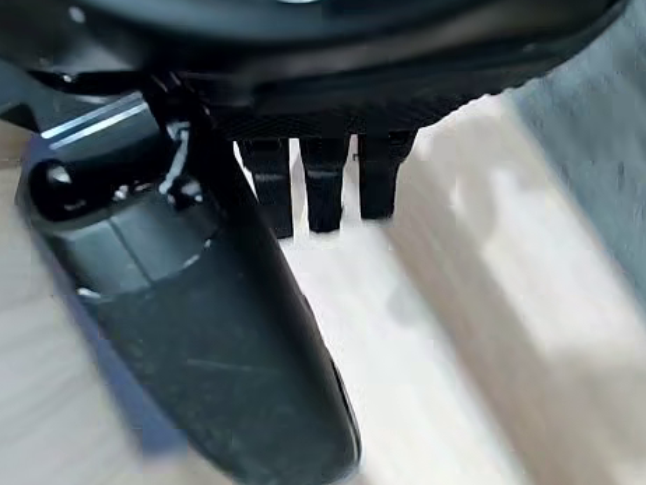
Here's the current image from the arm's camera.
[INFO] the spot at pixel 7,337 ↔ the spot at pixel 413,113 distance (centimeters): 43.8
[INFO] farther from camera (the spot at pixel 313,432 vs the spot at pixel 195,224): spot at pixel 313,432
[INFO] depth reading for the spot at pixel 55,277 (centimeters): 41.6
[INFO] viewer distance to the spot at pixel 7,337 (centimeters): 36.6
[INFO] the spot at pixel 413,113 distance from viewpoint (centimeters): 7.4
